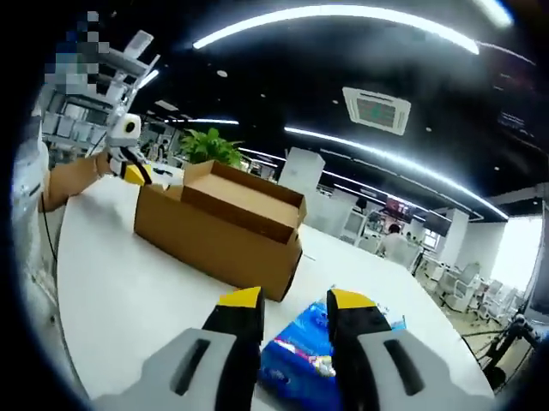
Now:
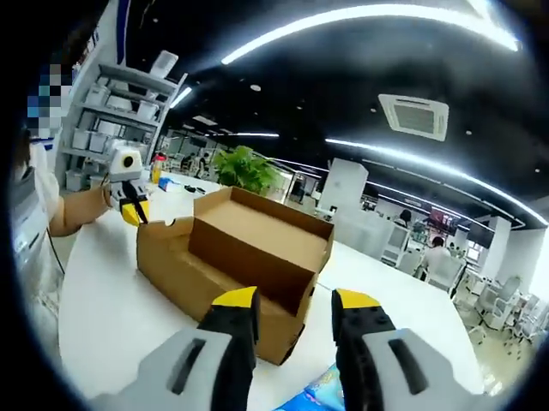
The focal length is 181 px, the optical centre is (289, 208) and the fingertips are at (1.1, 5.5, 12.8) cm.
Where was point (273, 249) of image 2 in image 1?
[256, 210]
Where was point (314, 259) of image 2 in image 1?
[291, 220]
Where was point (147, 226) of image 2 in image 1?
[150, 186]
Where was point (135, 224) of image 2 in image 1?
[140, 184]
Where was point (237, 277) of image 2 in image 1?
[230, 231]
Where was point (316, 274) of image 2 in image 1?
[295, 229]
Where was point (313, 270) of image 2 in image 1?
[292, 226]
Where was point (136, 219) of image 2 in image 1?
[141, 179]
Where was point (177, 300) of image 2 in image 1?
[177, 252]
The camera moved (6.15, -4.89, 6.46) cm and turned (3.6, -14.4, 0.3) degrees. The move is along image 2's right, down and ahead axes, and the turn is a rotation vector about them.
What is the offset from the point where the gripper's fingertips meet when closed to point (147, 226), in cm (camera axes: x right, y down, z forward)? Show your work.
In image 1: (150, 186)
Lens distortion: too large to triangulate
Depth by eye ~ 22.8 cm
Right of the camera ~ -23.1 cm
Down from the camera ~ 2.9 cm
From the fingertips = (right, down, depth) - fingertips = (-23.1, 2.9, 22.8) - (1.1, 5.5, 12.8) = (-24.2, -2.6, 10.0) cm
Between the fingers? no
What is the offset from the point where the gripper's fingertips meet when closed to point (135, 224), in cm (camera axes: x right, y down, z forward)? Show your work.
In image 1: (140, 184)
Lens distortion: too large to triangulate
Depth by eye ~ 20.6 cm
Right of the camera ~ -24.0 cm
Down from the camera ~ 2.5 cm
From the fingertips = (right, down, depth) - fingertips = (-24.0, 2.5, 20.6) - (1.1, 5.5, 12.8) = (-25.1, -3.0, 7.8) cm
Between the fingers? no
